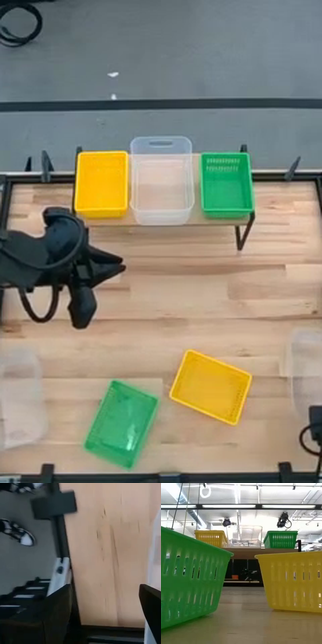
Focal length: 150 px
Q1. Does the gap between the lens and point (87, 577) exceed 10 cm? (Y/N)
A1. Y

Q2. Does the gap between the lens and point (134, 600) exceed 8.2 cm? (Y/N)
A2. Y

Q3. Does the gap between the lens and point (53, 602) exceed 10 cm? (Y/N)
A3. N

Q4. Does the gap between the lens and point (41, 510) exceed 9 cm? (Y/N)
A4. Y

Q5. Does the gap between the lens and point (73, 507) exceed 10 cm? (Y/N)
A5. Y

